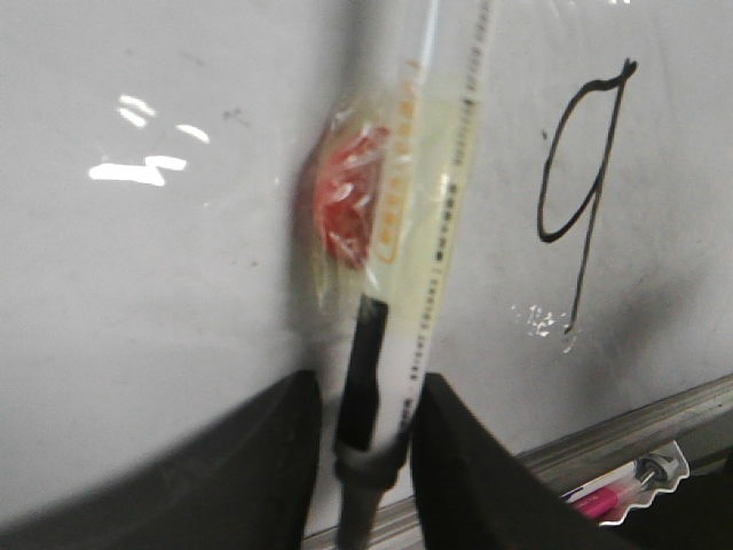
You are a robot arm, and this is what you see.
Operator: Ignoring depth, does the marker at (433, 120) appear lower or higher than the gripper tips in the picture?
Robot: Higher
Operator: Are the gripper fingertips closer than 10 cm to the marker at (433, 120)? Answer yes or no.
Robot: Yes
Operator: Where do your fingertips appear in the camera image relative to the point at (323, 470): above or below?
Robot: Above
